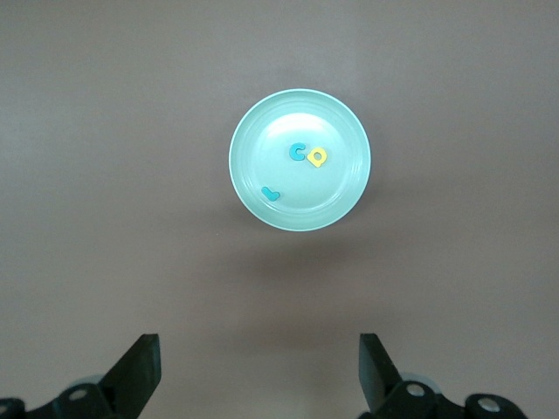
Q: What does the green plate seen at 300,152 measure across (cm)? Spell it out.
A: twenty centimetres
